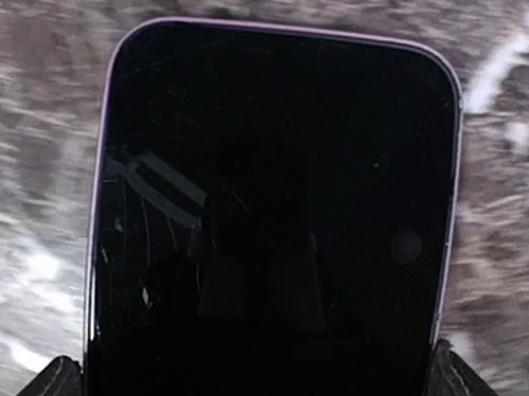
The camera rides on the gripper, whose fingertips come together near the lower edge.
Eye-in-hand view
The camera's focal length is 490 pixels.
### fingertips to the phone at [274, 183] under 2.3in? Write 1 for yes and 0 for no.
1

